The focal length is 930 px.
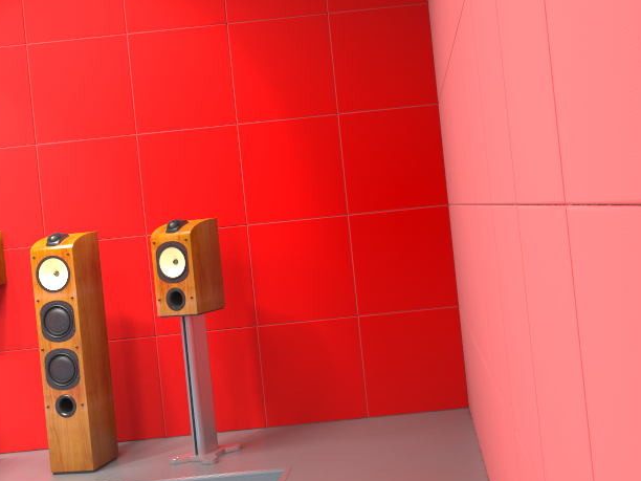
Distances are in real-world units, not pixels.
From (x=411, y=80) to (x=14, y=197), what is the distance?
204cm

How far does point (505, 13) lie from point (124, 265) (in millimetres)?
3538

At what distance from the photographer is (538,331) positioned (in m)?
1.42

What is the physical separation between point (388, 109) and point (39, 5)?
1.80 meters

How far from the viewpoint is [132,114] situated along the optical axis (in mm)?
4662

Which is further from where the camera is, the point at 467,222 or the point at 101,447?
the point at 101,447

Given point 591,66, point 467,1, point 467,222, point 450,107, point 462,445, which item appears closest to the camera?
point 591,66

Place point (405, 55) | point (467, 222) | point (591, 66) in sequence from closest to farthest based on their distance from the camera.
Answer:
point (591, 66) < point (467, 222) < point (405, 55)

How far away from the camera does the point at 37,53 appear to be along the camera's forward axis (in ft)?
15.4

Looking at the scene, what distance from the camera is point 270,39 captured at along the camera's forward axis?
458 cm

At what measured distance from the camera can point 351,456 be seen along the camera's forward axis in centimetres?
393

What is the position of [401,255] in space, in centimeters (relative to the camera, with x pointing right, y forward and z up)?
(40, 456, -7)

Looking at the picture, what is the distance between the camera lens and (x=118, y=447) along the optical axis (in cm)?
461

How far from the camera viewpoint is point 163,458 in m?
4.29

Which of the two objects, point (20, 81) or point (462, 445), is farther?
point (20, 81)

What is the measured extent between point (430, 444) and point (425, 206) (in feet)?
3.88

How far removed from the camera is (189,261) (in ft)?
13.4

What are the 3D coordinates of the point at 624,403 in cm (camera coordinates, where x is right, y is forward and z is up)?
(28, 84, -15)

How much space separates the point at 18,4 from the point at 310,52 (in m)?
1.47

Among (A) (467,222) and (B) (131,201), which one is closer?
(A) (467,222)

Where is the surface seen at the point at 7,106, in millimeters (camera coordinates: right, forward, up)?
(-1540, 4723, 667)

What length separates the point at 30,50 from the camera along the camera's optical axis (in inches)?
185

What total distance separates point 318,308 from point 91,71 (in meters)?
1.62
